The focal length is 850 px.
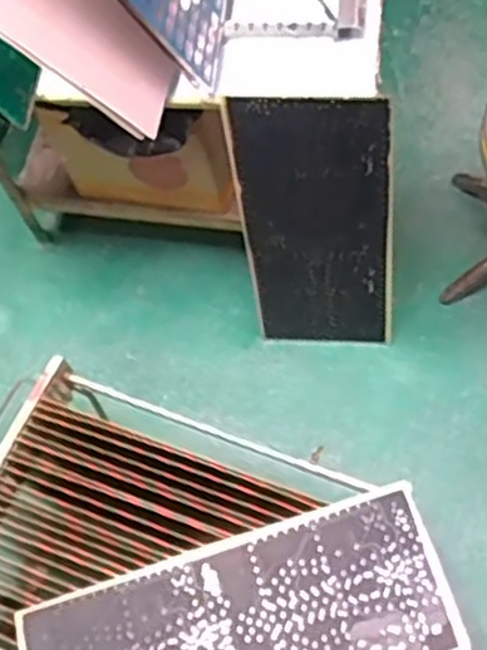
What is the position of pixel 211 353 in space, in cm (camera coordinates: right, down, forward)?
(-5.5, 4.9, 150.6)

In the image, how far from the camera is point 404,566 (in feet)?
3.560

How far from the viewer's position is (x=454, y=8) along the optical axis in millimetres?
1733

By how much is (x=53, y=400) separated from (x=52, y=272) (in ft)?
1.231

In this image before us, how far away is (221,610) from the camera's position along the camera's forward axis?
109.7 cm

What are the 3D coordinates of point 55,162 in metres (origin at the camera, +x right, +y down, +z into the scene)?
(-0.320, -0.280, 1.483)

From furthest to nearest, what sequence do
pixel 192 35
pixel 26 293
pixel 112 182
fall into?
pixel 26 293
pixel 112 182
pixel 192 35

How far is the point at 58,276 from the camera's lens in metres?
1.586

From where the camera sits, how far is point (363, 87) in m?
1.076

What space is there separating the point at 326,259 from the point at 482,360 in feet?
1.123

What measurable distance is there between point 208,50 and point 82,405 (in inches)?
22.11

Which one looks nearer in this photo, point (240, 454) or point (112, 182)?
point (240, 454)

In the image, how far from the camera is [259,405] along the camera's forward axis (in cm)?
144.4

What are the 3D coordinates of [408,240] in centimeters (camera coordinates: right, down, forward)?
(29.7, -15.2, 150.0)

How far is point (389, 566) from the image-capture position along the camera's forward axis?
3.571ft

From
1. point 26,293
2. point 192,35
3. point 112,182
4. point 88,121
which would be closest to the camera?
point 192,35

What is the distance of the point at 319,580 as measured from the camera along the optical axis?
1091mm

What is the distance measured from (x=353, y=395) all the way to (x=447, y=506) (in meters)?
0.238

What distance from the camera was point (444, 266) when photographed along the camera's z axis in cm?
150.3

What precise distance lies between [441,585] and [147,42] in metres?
0.760

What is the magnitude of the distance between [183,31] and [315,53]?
0.584 ft

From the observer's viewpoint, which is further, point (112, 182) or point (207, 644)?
point (112, 182)

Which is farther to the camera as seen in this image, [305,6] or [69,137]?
[69,137]
